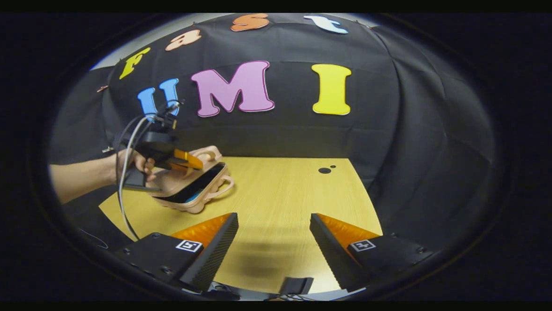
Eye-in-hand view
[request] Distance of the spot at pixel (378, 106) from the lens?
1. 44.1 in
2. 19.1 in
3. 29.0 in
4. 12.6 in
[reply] 2
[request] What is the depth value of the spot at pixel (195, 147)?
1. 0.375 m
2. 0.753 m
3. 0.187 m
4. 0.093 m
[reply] 2
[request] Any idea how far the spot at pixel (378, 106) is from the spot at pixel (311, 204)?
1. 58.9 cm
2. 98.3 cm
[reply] 1
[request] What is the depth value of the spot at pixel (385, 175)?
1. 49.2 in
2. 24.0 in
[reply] 2
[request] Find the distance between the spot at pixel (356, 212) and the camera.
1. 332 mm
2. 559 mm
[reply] 1
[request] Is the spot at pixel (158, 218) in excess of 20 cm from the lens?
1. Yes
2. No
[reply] 1
